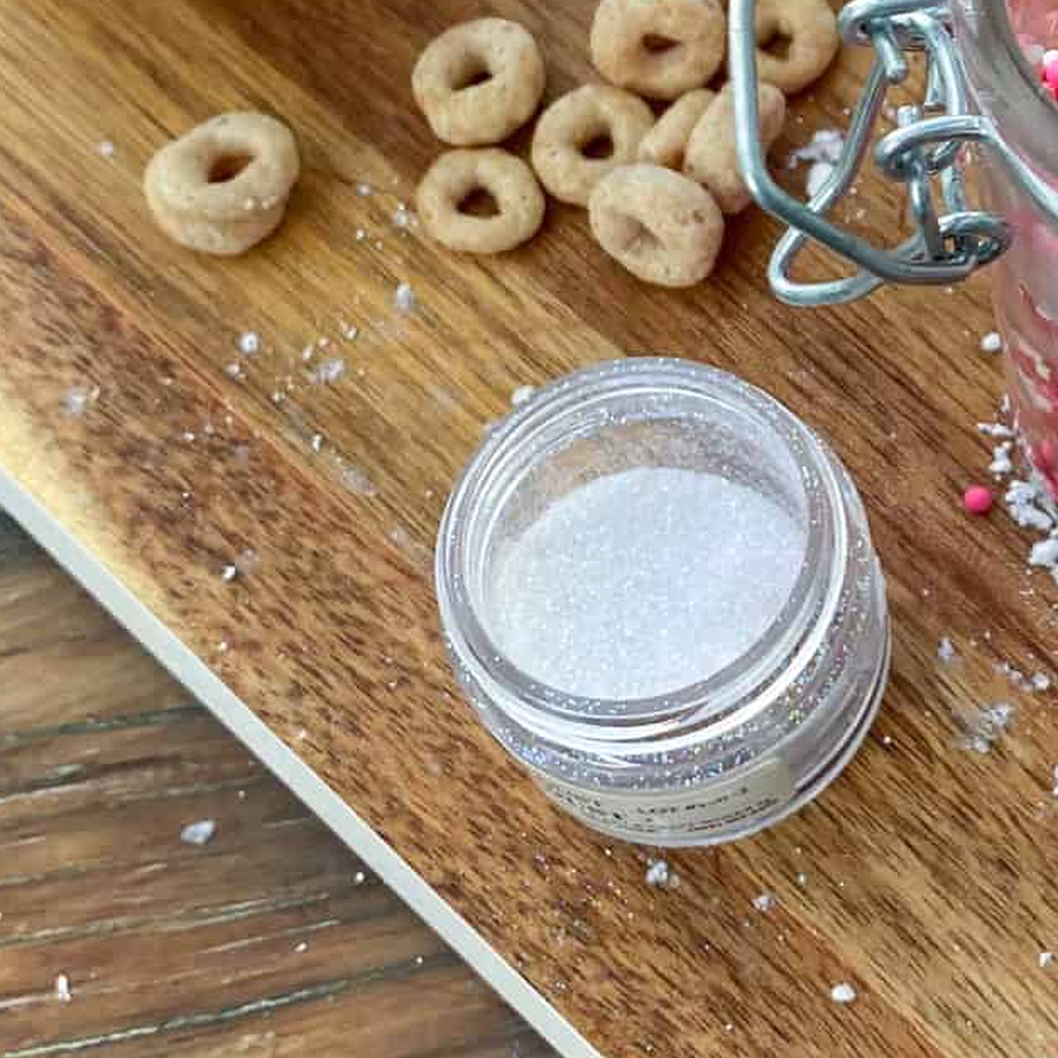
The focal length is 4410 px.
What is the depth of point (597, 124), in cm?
37.5
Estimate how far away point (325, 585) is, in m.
0.362
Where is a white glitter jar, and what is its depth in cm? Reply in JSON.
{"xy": [663, 600], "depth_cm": 34.5}
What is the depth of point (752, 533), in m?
0.347
